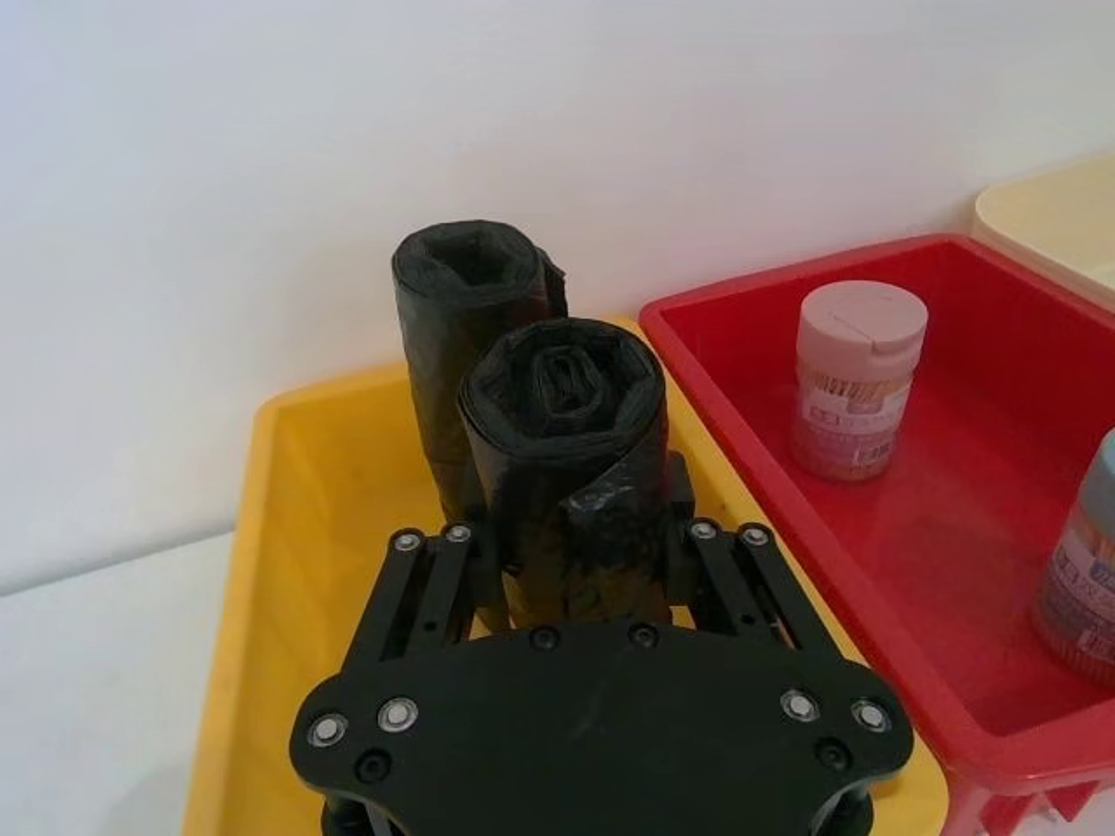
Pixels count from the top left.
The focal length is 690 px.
**Question:** width of the pink-lidded jar @ (x=861, y=330)? Answer in a sentence.
**Answer:** A gripper closing on the pink-lidded jar @ (x=861, y=330) needs an opening of about 4.8 cm.

**Question:** What's the depth of the garbage bag @ (x=563, y=404) in this frame? Answer in a sentence.
**Answer:** From where the picture was taken, the garbage bag @ (x=563, y=404) is about 15.1 cm away.

**Question:** I'd like to know the distance between the garbage bag @ (x=563, y=404) and the yellow bin @ (x=338, y=478). Answer in a sentence.
**Answer:** The Euclidean distance from the garbage bag @ (x=563, y=404) to the yellow bin @ (x=338, y=478) measures 22.5 cm.

**Question:** how long is the pink-lidded jar @ (x=861, y=330)
Answer in a sentence.
**Answer:** The longest measurement of the pink-lidded jar @ (x=861, y=330) is around 9.3 cm.

**Question:** Depth estimate for the pink-lidded jar @ (x=861, y=330), please. Answer in a sentence.
**Answer:** From where the picture was taken, the pink-lidded jar @ (x=861, y=330) is about 28.8 cm away.

